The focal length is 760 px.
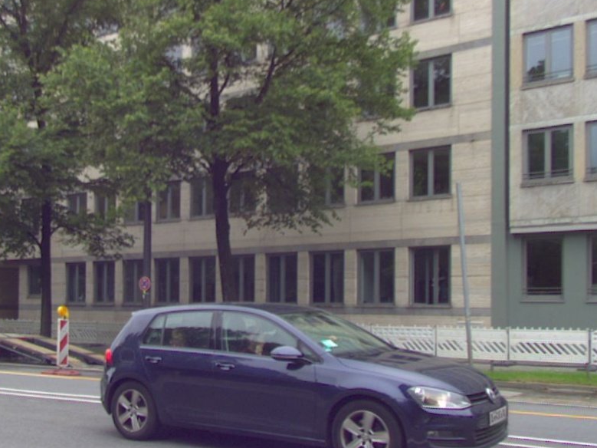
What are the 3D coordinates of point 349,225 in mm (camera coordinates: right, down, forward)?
(1734, 98, 28825)

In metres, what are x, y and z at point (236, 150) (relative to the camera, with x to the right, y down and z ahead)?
(-1.69, -1.88, 20.59)

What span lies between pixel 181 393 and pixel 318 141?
16.0 metres

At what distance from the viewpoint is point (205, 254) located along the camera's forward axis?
32.0m

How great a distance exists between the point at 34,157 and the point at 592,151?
16942 mm

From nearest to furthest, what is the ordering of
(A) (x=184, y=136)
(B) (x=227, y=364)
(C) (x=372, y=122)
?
(B) (x=227, y=364) < (A) (x=184, y=136) < (C) (x=372, y=122)

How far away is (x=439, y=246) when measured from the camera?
1076 inches

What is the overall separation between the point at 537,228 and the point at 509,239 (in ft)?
3.20

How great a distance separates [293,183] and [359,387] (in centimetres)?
1788

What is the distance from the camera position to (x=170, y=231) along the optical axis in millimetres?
33134

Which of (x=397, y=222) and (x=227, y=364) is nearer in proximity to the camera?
(x=227, y=364)

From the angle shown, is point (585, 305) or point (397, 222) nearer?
point (585, 305)

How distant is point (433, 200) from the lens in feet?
89.9

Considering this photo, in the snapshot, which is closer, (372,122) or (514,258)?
(514,258)

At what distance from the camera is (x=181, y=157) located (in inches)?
882

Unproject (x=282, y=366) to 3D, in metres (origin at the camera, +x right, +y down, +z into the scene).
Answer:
(-0.16, 1.31, 7.30)

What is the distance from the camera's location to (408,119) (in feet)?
84.5

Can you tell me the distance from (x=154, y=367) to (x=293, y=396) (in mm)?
1522

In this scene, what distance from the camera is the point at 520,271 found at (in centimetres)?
2601

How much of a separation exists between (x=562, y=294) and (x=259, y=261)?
10.9m

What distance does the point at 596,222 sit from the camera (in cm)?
2477

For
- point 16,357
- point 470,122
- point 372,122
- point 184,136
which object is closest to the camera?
point 184,136

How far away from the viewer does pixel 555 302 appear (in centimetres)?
2545
